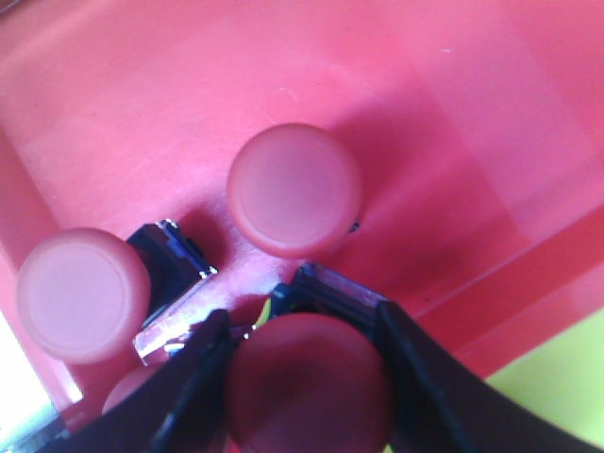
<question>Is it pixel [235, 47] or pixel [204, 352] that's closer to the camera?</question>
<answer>Pixel [204, 352].</answer>
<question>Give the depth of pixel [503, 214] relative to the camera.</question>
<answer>19.6 cm.</answer>
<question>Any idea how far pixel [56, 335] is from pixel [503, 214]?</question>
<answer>16.9 cm.</answer>
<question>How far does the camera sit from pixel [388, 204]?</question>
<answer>19.9 cm.</answer>
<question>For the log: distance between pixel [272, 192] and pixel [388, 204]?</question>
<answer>8.6 cm.</answer>
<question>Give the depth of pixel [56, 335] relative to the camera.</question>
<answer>12.6 cm.</answer>
